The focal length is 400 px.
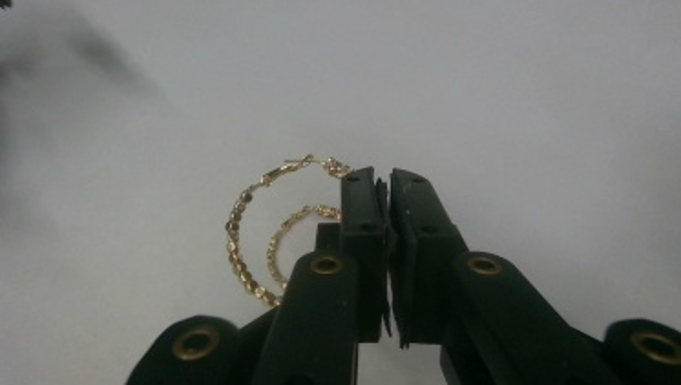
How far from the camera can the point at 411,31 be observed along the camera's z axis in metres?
0.258

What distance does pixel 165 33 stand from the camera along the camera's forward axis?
27.5cm

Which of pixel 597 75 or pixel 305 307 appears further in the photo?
pixel 597 75

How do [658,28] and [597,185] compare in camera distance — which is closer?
[597,185]

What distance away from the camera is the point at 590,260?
0.169m

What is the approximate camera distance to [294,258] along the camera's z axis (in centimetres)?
17.9

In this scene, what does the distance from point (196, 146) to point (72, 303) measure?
94 millimetres

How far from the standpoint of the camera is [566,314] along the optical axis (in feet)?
0.519

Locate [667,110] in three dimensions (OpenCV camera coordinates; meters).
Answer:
(0.175, -0.044, 0.209)

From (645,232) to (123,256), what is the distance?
0.236 meters

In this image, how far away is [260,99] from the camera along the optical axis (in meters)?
0.234

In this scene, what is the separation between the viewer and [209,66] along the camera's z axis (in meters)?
0.253

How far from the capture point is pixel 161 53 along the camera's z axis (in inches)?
10.35

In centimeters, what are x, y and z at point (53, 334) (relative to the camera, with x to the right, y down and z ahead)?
(-12.1, 6.0, 16.8)

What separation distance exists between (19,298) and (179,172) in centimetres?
8.8

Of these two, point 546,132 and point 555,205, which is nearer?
point 555,205

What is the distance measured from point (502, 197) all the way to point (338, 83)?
11.5 cm
